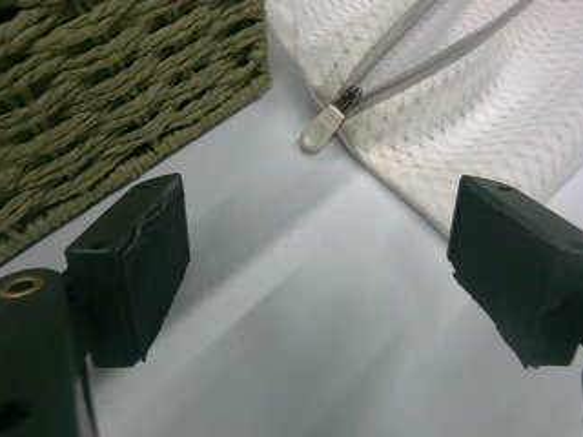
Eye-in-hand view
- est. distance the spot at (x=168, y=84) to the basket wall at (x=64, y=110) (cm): 3.5
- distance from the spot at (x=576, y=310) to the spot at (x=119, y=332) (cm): 8.6
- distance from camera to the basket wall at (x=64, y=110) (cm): 11.6
